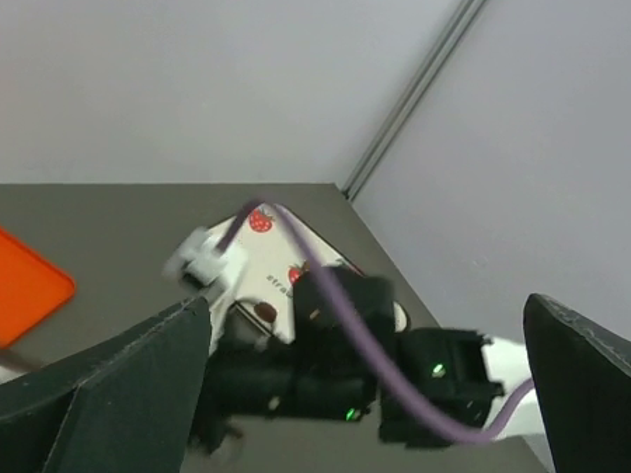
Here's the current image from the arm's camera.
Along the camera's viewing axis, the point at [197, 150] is 36.9 inches out.
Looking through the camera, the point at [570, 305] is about 34.6 inches away.
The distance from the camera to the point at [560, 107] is 34.2 inches.
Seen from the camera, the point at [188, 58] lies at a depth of 31.4 inches.
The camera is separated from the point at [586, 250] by 33.5 inches.
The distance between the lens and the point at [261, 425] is 27.7 inches.
